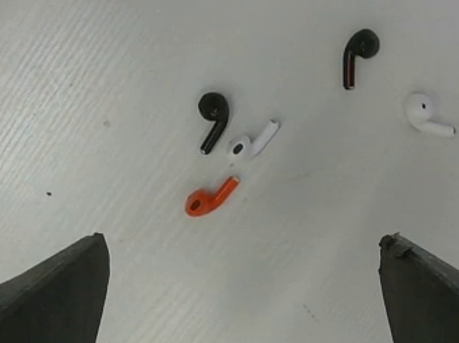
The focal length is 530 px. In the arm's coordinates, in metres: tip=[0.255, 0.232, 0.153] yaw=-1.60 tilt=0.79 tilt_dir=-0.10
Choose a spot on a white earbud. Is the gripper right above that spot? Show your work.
White earbud: at (420, 109)
Where the gripper would land: (227, 190)
Gap right in the picture ≈ 0.105 m
Gap up in the picture ≈ 0.044 m
Picture right, in the arm's axes = (cos(yaw), sin(yaw)) = (cos(-1.60), sin(-1.60)) = (-0.029, -1.000)
Picture up, in the arm's axes = (-sin(yaw), cos(yaw)) = (1.000, -0.029)
Move = gap right × picture right + gap up × picture up = 0.105 × (-0.029, -1.000) + 0.044 × (1.000, -0.029) = (0.041, -0.106) m
Target = tip + move = (0.255, 0.232) + (0.041, -0.106) = (0.296, 0.126) m
Distance to move = √(0.041² + (-0.106)²) = 0.114 m
Lined up (within 0.02 m)? 0.114 ≥ 0.02, so no
